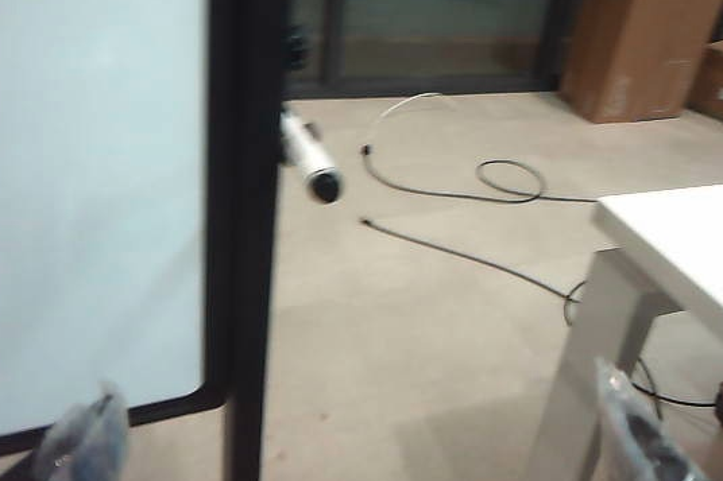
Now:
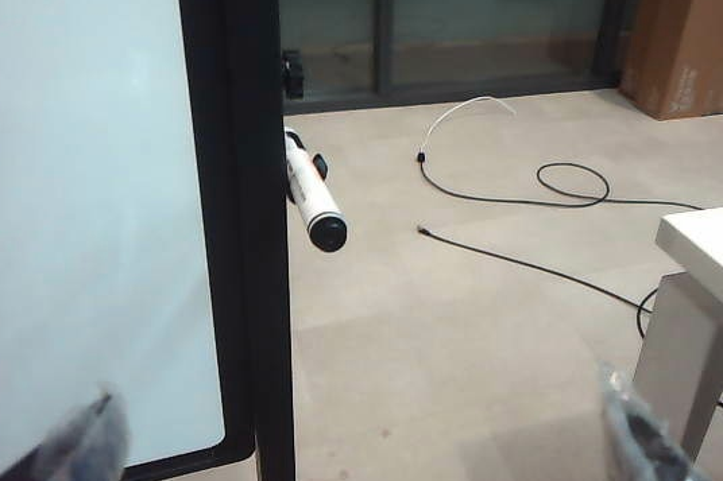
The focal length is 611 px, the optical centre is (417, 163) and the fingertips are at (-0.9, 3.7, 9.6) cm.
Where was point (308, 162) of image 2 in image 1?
[301, 129]
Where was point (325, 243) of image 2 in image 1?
[324, 195]
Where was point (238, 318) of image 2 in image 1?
[225, 272]
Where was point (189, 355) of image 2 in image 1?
[177, 307]
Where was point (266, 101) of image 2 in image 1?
[273, 67]
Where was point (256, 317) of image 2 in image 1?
[245, 270]
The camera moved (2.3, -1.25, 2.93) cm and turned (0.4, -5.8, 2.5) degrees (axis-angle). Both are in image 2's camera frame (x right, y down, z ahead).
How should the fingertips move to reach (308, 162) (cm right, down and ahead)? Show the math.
Match in image 1: (301, 129)
Lens distortion: small
Without the rotation = (301, 129) rotated by (-0.4, 5.8, -2.5) degrees = (363, 137)
Disparity in x = 363 - 308 = 55 px
Pixels from centre = 363 - 417 = -54 px
Depth = (focal length * move right - pixels from centre * move ahead) / disparity = (611 * 2.3 - (-54) * 2.93) / 55 = (1405.3 - (-158.22)) / 55 = 1563.52 / 55 = 28.4 cm
Right of the camera = (x - centre x) * depth / focal length = (308 - 417) * 28.4 / 611 = -5.1 cm
Down from the camera = (y - centre y) * depth / focal length = (162 - 163) * 28.4 / 611 = 0.0 cm
Offset = (right, down, depth) - fingertips = (-5.1, 0.0, 28.4) - (-0.9, 3.7, 9.6) = (-4.2, -3.7, 18.8) cm
Between the fingers? no
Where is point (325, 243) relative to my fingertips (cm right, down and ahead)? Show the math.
Match in image 1: (324, 195)
Lens distortion: small
Without the rotation = (324, 195) rotated by (-0.4, 5.8, -2.5) degrees = (388, 202)
Disparity in x = 388 - 325 = 63 px
Pixels from centre = 388 - 417 = -29 px
Depth = (focal length * move right - pixels from centre * move ahead) / disparity = (611 * 2.3 - (-29) * 2.93) / 63 = (1405.3 - (-84.97)) / 63 = 1490.27 / 63 = 23.7 cm
Right of the camera = (x - centre x) * depth / focal length = (325 - 417) * 23.7 / 611 = -3.6 cm
Down from the camera = (y - centre y) * depth / focal length = (243 - 163) * 23.7 / 611 = 3.1 cm
Offset = (right, down, depth) - fingertips = (-3.6, 3.1, 23.7) - (-0.9, 3.7, 9.6) = (-2.7, -0.6, 14.1) cm
Between the fingers? no
